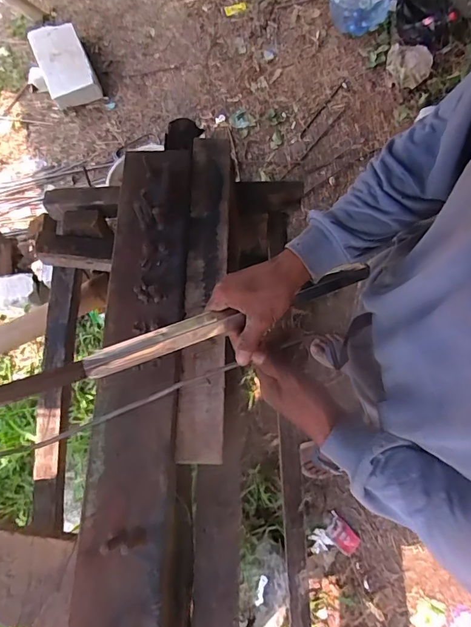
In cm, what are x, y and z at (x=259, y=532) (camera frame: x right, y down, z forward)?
(6.9, 57.9, 122.9)

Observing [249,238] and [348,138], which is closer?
[249,238]

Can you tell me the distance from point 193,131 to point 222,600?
66.2cm

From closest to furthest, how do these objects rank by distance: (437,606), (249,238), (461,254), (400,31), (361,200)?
(461,254), (361,200), (249,238), (437,606), (400,31)

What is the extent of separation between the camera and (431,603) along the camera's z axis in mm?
1217

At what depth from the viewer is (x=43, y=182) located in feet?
5.486

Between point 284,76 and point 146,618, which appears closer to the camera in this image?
point 146,618

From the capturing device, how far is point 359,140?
151.7cm

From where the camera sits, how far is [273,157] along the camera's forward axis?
5.163ft

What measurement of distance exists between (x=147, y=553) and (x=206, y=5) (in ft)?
6.716

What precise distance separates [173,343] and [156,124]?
147.9 centimetres

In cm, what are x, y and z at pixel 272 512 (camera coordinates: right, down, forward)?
(10.6, 53.9, 125.3)

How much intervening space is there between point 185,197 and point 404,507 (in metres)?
0.456

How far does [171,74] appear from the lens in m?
1.715

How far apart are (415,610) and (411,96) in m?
1.620

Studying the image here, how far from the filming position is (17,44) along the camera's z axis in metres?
1.795

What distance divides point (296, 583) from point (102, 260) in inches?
25.25

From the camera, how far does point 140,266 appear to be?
0.581 m

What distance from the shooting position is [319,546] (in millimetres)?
1272

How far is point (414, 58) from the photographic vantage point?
4.873 ft

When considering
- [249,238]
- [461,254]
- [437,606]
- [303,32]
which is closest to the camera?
[461,254]

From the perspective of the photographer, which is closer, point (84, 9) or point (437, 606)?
point (437, 606)

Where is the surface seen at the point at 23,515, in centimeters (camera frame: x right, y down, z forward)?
(-60.7, 56.9, 134.4)
